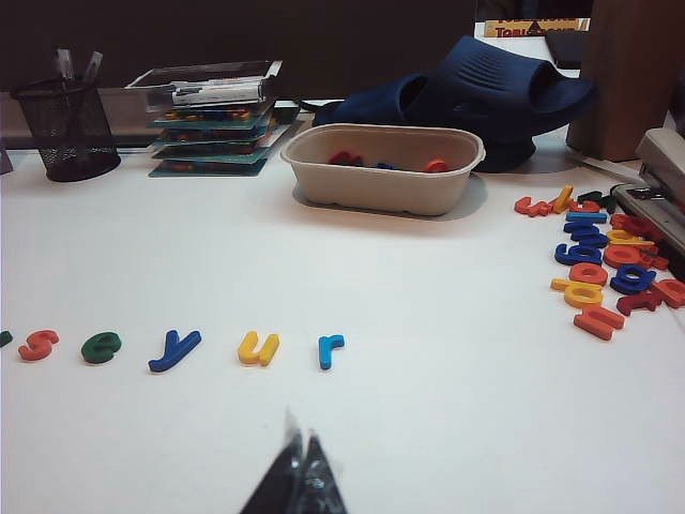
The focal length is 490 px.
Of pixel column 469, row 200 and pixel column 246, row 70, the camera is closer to pixel column 469, row 200.
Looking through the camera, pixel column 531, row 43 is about 103.0 centimetres away.
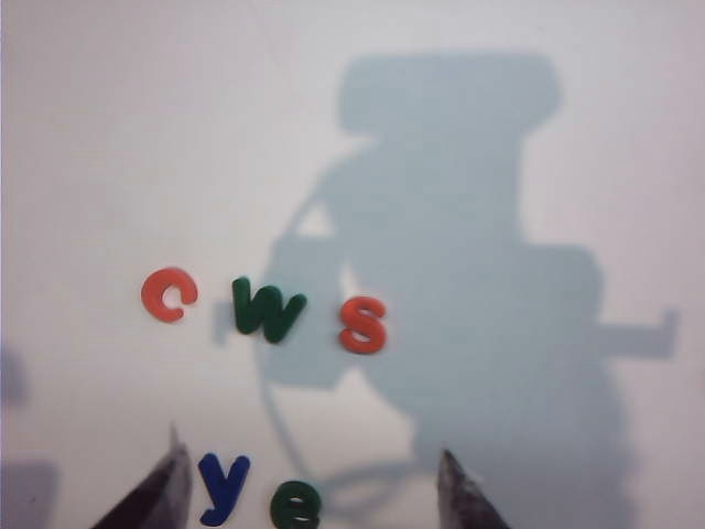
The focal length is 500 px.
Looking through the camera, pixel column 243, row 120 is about 21.7 centimetres away.
